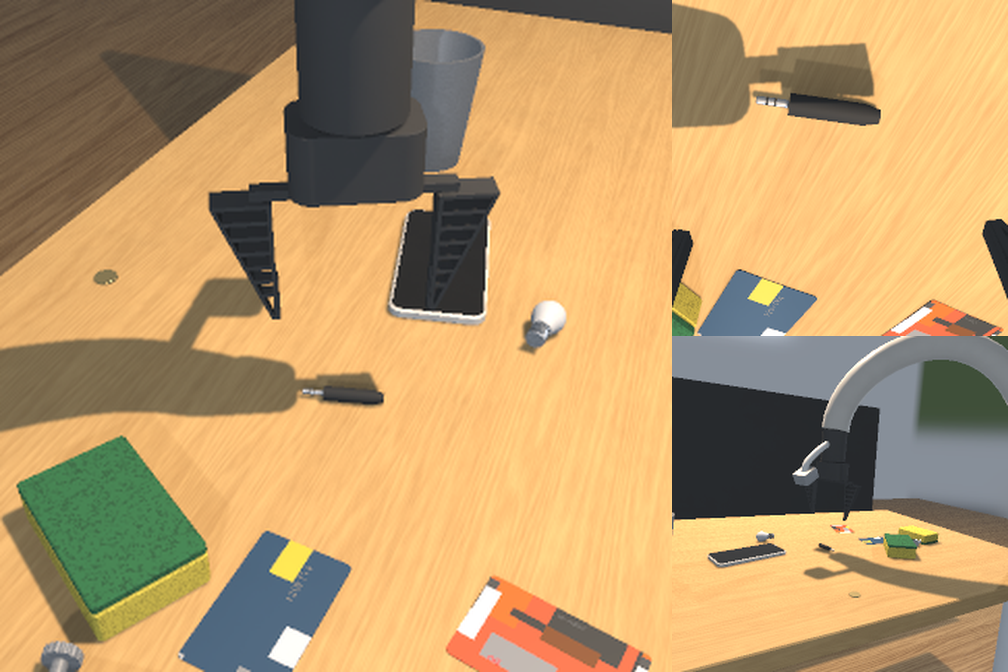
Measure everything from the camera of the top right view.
<question>What is the depth value of the card seen at 754,312? (Unit: inches) No need to be exact.</question>
<answer>Approximately 10 inches.</answer>
<question>Checking: how far is point 977,135 from my camera right now? (Unit: inches) No need to be exact.</question>
<answer>Its depth is about 7 inches.</answer>
<question>Depth to the plug seen at 826,108, please. (Unit: inches) No need to be exact.</question>
<answer>Maybe 7 inches.</answer>
<question>I need the actual distance from point 723,122 to the plug seen at 826,108, not the on-screen one. (Unit: inches) No need to be exact.</question>
<answer>Around 2 inches.</answer>
<question>For this image, determine the depth of point 703,5. (Unit: inches) No need to be exact.</question>
<answer>Roughly 6 inches from the viewpoint.</answer>
<question>camera to point 682,114 distance pls
(Unit: inches) No need to be exact.</question>
<answer>The camera is 7 inches from point 682,114.</answer>
<question>checking depth order, point 772,17 or point 723,122 nearer the camera?</question>
<answer>Point 772,17 is nearer the lens.</answer>
